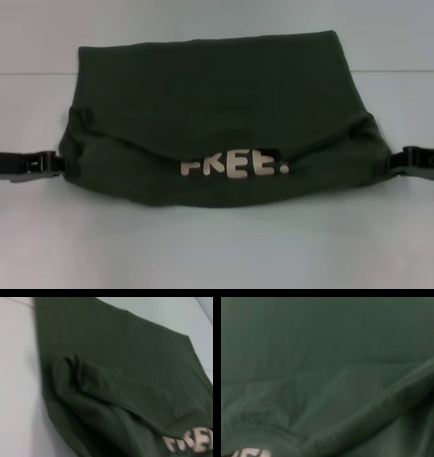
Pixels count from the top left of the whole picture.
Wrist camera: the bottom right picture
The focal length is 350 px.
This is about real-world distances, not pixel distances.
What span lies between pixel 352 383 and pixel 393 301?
0.302 ft

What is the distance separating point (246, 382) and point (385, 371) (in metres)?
0.19

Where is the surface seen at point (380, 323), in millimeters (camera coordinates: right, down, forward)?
(52, -52, 352)

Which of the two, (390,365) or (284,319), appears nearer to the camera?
(390,365)

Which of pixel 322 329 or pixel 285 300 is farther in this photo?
pixel 285 300

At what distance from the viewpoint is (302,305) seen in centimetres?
44.5

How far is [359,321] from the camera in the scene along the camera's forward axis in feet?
1.22

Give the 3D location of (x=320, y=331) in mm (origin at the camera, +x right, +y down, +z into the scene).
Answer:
(-9, -52, 402)

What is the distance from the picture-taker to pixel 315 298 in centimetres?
43.4

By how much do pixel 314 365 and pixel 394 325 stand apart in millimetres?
95

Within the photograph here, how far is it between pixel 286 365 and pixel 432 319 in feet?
0.56

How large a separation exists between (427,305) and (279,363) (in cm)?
17.9

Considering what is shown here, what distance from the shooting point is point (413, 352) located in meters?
0.31

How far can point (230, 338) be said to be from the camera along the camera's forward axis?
1.690 ft

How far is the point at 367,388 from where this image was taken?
0.32 metres

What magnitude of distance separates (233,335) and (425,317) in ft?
0.97

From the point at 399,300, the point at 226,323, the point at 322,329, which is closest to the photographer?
the point at 399,300

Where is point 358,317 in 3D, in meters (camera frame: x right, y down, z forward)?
(0.032, -0.063, 0.374)

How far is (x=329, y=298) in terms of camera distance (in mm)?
418

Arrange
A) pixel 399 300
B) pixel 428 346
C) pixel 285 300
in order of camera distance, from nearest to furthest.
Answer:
pixel 428 346 < pixel 399 300 < pixel 285 300

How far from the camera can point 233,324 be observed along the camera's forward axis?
0.53 meters

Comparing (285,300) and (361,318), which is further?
(285,300)

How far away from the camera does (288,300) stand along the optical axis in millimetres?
467
